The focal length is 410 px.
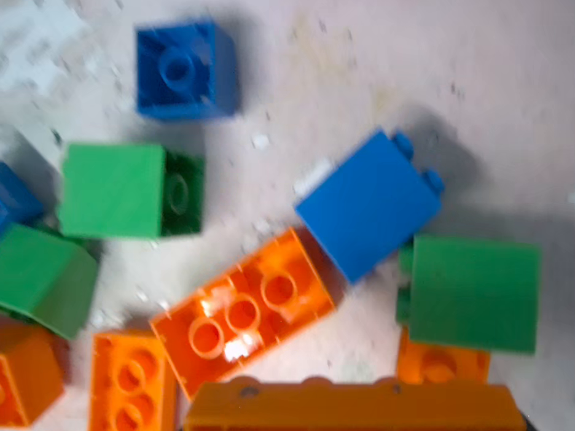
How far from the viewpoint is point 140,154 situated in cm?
15.7

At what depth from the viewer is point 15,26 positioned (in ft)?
0.693

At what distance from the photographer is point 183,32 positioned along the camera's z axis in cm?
16.2

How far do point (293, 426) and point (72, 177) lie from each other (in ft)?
0.426

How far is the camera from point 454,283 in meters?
0.126

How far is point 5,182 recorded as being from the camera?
19.7 centimetres

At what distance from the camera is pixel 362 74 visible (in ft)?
0.538

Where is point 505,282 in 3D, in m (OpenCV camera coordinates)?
(0.068, 0.019, 0.121)

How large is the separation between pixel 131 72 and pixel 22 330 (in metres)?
0.111

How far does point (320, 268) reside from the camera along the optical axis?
0.152 metres

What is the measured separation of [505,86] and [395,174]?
6.2 cm

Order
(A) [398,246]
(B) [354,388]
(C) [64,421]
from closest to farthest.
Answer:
(B) [354,388], (A) [398,246], (C) [64,421]

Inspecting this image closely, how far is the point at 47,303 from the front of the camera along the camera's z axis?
0.580 feet

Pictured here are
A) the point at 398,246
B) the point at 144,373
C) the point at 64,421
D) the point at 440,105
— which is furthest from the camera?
the point at 64,421

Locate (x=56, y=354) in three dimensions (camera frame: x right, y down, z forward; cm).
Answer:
(-10.0, 5.7, 20.5)

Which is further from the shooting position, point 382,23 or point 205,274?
point 205,274

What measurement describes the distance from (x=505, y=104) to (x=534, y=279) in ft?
0.216

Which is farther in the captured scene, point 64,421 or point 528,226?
point 64,421

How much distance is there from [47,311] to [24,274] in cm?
1.6

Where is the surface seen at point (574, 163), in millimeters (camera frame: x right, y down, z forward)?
(108, -18, 141)

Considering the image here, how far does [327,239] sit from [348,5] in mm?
94

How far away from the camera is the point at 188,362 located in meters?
0.164

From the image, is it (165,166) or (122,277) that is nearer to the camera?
(165,166)
